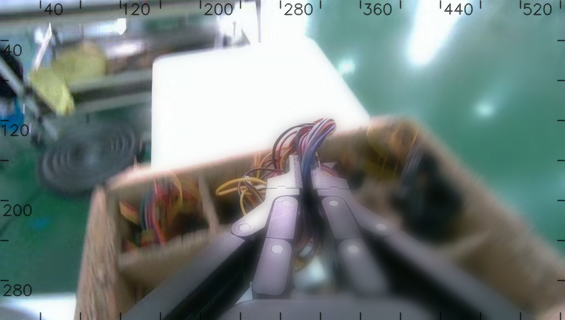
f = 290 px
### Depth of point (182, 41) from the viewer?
Approximately 154 cm.

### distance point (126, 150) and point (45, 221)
It comes to 78 cm.

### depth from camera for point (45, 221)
133 cm from the camera.

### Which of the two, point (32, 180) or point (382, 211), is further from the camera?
Point (32, 180) is more distant.

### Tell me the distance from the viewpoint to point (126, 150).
Around 94 cm.

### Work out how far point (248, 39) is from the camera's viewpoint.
Around 149 cm.

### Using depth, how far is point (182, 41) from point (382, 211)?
The distance is about 155 cm.

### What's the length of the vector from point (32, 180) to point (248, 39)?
Close to 132 cm.

